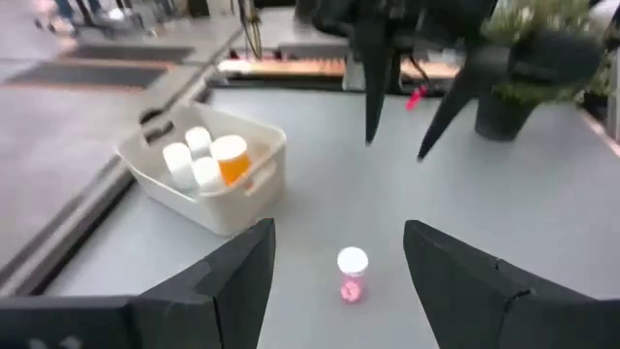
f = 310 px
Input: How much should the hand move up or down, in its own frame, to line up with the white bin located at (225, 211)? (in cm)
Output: 10.0 cm down.
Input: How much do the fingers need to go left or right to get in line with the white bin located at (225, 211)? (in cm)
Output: 10.8 cm left.
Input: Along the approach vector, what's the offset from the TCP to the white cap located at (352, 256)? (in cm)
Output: 15.0 cm.
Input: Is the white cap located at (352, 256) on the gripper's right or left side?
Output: Right.
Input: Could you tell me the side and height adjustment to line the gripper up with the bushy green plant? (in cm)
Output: 24.0 cm right, 11.0 cm up.
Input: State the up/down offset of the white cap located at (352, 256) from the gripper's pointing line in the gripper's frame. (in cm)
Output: 11.1 cm down.
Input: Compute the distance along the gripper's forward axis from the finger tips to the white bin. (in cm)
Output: 21.8 cm.
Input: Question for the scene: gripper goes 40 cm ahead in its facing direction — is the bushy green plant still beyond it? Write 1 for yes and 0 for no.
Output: 0
